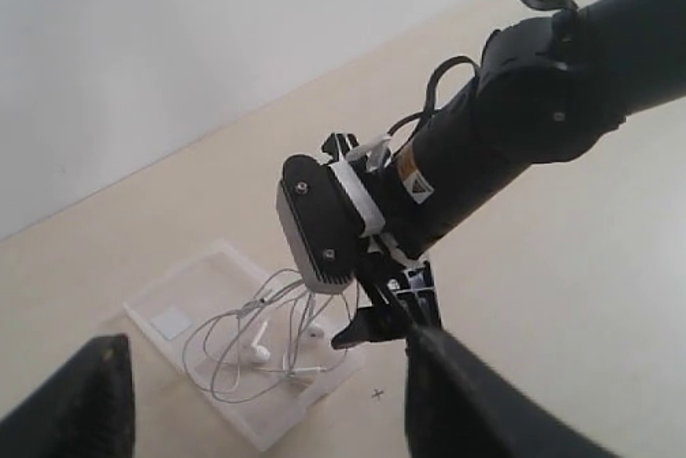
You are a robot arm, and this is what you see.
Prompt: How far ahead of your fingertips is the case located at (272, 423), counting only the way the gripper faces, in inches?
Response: 11.8

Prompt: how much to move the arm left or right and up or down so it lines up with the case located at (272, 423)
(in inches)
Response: right by 0.3, then down by 9.9

